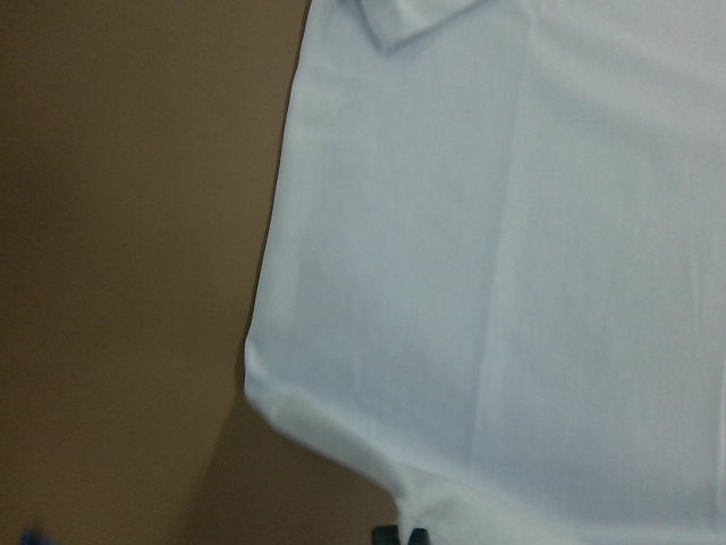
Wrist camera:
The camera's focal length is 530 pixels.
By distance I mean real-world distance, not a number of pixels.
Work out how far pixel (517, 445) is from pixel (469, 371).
Approximately 0.053 m
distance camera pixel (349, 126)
Approximately 0.305 m
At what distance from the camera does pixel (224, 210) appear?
Approximately 0.281 m
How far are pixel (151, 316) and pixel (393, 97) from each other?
Approximately 0.182 m
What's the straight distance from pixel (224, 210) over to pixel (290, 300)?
Approximately 0.060 m
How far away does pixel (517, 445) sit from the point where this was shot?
Approximately 0.312 m
